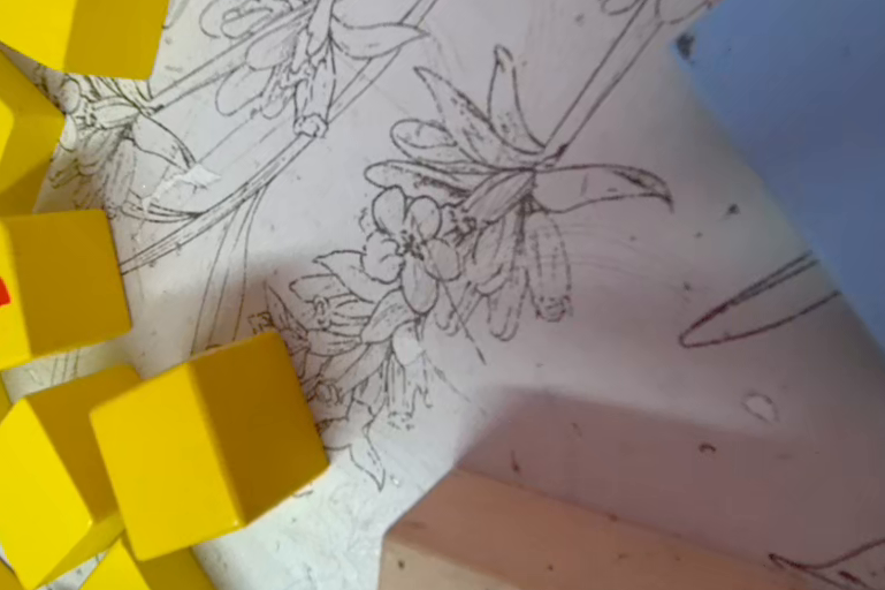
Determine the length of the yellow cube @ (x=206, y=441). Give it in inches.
1.6 in.
